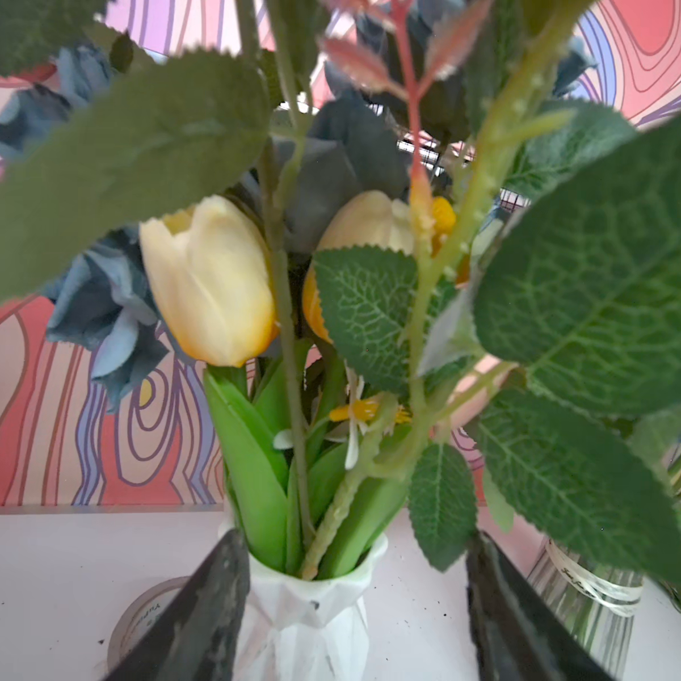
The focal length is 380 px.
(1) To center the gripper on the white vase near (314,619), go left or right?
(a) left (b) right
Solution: a
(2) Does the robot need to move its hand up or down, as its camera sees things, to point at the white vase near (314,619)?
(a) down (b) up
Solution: a
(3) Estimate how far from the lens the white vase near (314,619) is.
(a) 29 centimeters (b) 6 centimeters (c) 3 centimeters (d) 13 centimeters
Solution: d
